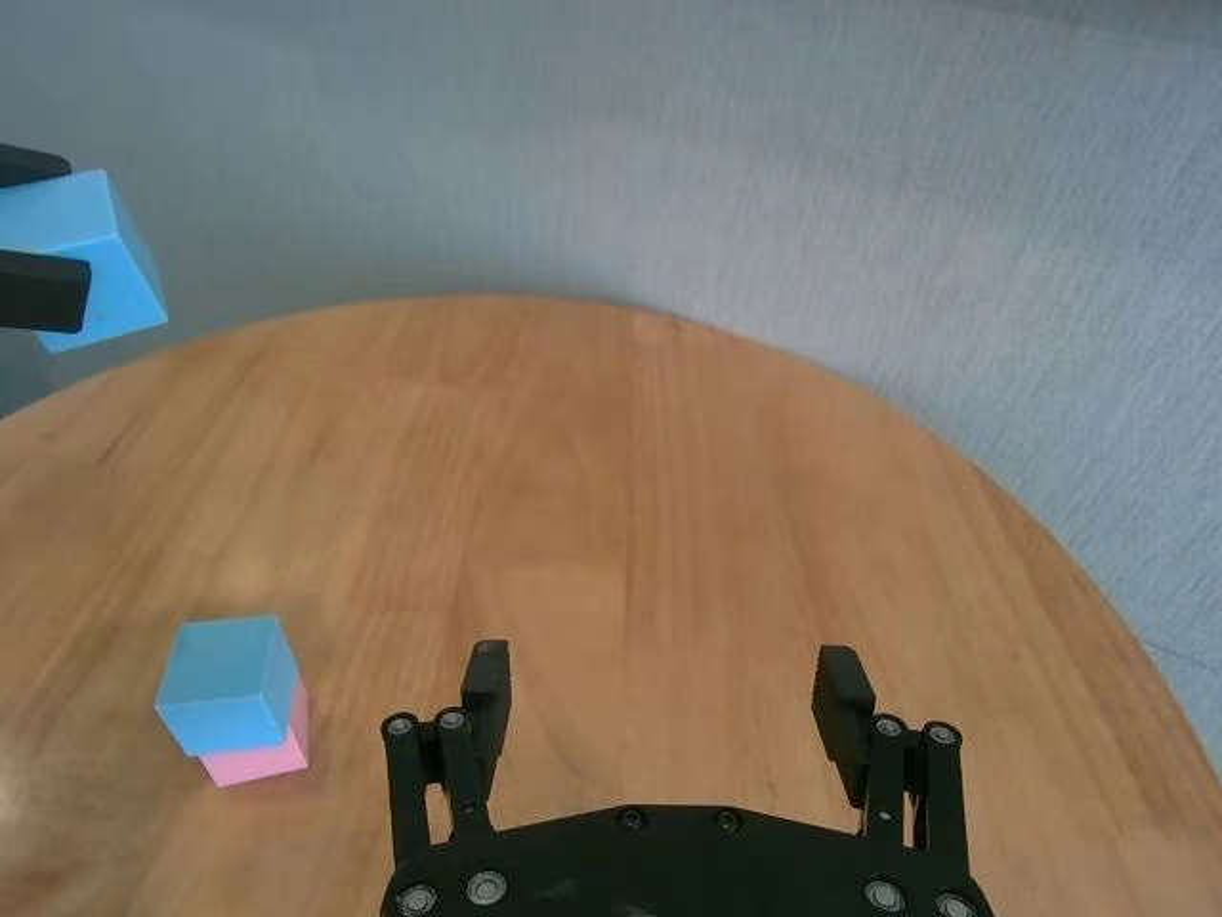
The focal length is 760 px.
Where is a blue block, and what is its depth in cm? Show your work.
Location: (231, 677)
Endpoints: (159, 692), (298, 678)
Size in pixels = sqrt((298 - 159)^2 + (692 - 678)^2) = 140 px
Physical size ≈ 4.2 cm
Depth = focal length * physical size / size in pixels = 760 * 4.2 / 140 = 22.8 cm
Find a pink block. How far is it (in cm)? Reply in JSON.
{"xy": [231, 768], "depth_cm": 25.3}
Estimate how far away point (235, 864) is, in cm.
24.2
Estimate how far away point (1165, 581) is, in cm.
45.2
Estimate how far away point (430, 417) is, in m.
0.42
